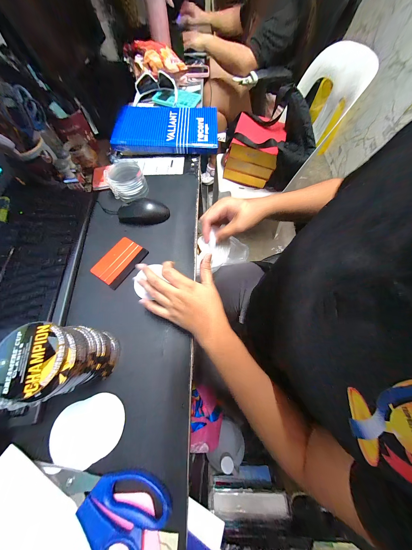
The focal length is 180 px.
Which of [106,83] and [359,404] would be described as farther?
[106,83]

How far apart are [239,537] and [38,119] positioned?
1049 millimetres

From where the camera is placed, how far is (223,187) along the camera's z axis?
833 millimetres

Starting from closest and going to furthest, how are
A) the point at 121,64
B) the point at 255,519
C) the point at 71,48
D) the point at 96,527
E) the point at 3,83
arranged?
1. the point at 96,527
2. the point at 3,83
3. the point at 255,519
4. the point at 121,64
5. the point at 71,48

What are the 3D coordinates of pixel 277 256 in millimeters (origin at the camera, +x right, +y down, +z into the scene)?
(265, -70, 653)

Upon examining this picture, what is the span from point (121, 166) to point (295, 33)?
951mm

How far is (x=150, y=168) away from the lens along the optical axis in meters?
0.501

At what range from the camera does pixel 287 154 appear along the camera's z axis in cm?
68.1

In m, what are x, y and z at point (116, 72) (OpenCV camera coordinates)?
(-0.345, -0.780, 0.676)

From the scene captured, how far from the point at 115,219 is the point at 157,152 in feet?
0.797

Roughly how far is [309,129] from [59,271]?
94.3 centimetres

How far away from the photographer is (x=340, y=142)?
4.253ft

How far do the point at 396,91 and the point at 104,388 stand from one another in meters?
1.824

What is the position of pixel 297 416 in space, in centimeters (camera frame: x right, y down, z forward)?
(12.2, 18.9, 23.4)

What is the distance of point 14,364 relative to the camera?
0.612 feet

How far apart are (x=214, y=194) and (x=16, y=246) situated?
113.6 centimetres

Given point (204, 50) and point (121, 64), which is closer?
point (121, 64)

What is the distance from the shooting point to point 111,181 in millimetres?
409

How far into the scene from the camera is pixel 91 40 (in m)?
0.661

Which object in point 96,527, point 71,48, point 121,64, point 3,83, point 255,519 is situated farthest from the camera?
point 71,48

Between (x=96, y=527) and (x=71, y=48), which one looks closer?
(x=96, y=527)

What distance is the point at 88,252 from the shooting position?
366 mm

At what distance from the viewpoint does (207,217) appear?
301 millimetres
